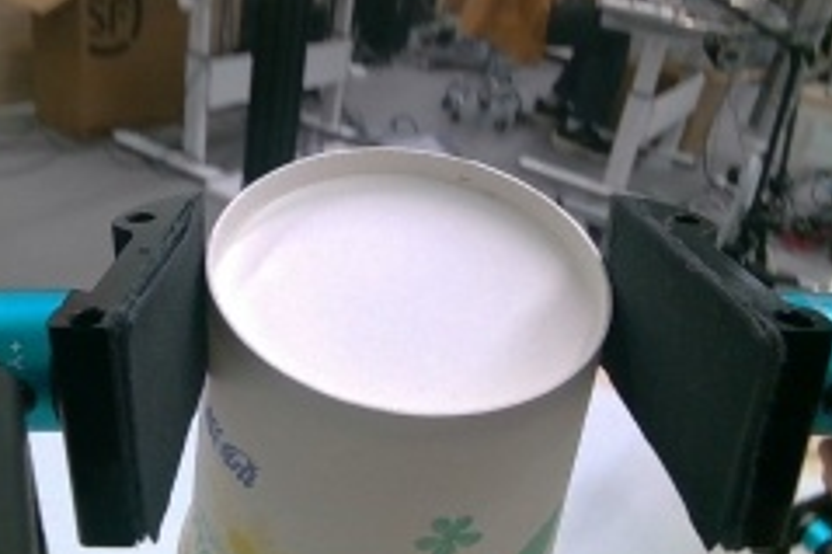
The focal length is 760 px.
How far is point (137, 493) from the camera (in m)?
0.076
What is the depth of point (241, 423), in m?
0.088
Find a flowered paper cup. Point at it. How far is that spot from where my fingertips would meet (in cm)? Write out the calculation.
Where the fingertips would meet: at (402, 293), depth ≈ 11.4 cm
Flowered paper cup: at (412, 287), depth ≈ 9.5 cm
Ahead = object depth - fingertip depth = 9.5 - 11.4 = -1.9 cm
Right of the fingertips ≈ 0.0 cm
Down from the fingertips ≈ -0.2 cm
Distance = sqrt(ahead^2 + right^2 + down^2) = sqrt((-1.9)^2 + 0.0^2 + (-0.2)^2) = 1.9 cm
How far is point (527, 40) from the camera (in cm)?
305.7
